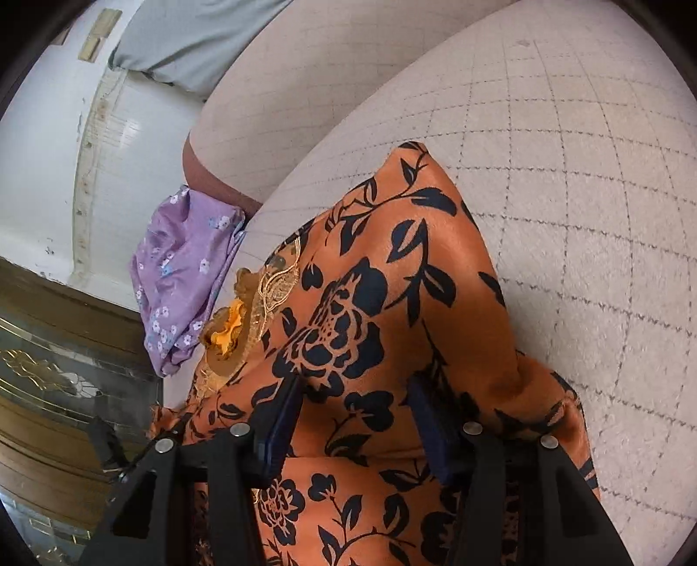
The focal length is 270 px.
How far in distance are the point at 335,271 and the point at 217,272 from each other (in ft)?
1.06

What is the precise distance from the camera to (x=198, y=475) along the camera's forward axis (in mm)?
61

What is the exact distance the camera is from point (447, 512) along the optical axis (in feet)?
0.27

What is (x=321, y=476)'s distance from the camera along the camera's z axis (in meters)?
0.14

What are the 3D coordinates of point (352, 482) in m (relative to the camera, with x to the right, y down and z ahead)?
(0.000, 0.093, 0.120)

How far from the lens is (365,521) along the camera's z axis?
4.12 inches

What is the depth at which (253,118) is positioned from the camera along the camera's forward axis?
0.994ft

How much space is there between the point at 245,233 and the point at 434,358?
39.1cm

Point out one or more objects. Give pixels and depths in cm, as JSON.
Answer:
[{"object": "sofa", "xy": [566, 196], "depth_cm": 8.8}]

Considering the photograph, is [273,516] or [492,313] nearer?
[492,313]

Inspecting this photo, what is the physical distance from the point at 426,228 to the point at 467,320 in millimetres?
45

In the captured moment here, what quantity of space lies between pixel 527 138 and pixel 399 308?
0.13 metres

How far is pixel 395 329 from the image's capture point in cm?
11.3

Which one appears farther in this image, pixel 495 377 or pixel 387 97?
pixel 387 97

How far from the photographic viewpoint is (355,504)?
0.11m

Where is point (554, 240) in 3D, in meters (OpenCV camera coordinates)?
(0.089, -0.029, 0.091)

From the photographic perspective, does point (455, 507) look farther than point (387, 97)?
No

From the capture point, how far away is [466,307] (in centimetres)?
9.4
